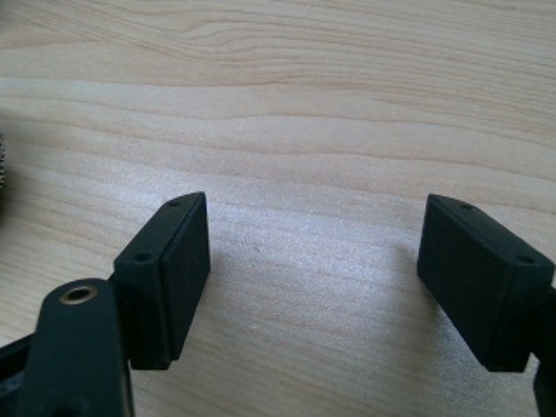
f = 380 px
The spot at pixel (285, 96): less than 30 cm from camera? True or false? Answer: True
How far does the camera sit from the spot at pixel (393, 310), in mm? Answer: About 101 mm from the camera.
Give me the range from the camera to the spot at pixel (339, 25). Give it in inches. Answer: 6.3 in, roughly.
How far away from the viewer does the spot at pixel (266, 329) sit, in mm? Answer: It's 99 mm away.
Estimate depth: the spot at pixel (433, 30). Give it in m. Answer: Close to 0.157 m.
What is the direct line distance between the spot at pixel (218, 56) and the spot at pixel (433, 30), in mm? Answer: Roughly 91 mm.
